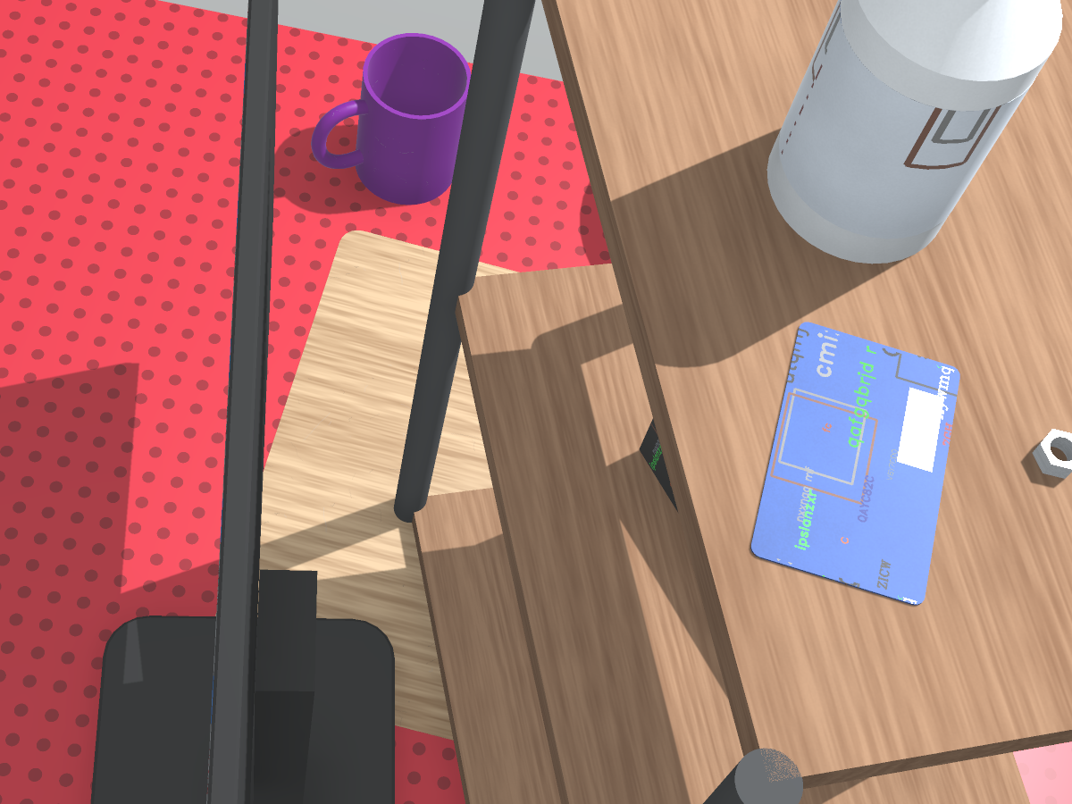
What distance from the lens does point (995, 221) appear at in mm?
580

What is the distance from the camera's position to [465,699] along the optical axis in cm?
100.6

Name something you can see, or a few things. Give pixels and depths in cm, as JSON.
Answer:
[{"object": "nut", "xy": [1048, 457], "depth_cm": 53.0}, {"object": "mug", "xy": [397, 138], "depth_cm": 112.2}]

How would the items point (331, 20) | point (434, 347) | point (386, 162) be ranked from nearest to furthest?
1. point (434, 347)
2. point (386, 162)
3. point (331, 20)

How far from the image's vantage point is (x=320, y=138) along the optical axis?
1.124 m

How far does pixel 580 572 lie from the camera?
0.776 m

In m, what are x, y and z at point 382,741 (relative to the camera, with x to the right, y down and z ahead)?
(-0.089, 0.197, 0.992)

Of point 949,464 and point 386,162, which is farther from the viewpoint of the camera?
point 386,162

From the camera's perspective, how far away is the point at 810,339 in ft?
1.788

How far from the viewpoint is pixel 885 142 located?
51.1 cm

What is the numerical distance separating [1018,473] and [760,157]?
0.448 ft

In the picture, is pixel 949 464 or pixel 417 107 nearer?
pixel 949 464

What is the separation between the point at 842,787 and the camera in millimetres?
746

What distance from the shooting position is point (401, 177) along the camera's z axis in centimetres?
115.7

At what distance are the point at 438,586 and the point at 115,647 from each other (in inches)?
7.59

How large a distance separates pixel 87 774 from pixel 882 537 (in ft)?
1.978

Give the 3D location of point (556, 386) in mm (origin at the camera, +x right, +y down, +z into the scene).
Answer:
(10, -8, 820)

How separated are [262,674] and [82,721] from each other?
1.004 ft
